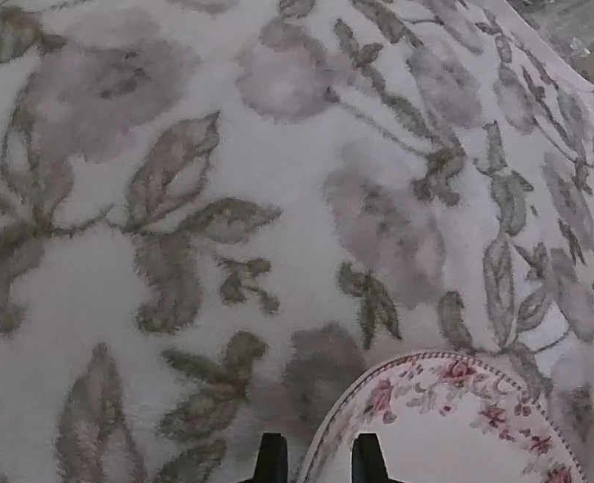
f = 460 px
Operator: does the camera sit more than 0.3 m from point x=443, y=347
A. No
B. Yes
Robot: A
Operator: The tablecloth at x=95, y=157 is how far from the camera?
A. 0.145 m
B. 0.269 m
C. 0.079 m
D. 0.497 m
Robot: A
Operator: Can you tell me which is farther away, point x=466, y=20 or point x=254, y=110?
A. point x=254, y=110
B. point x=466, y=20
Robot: B
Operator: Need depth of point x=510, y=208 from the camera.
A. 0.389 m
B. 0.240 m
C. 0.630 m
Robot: B
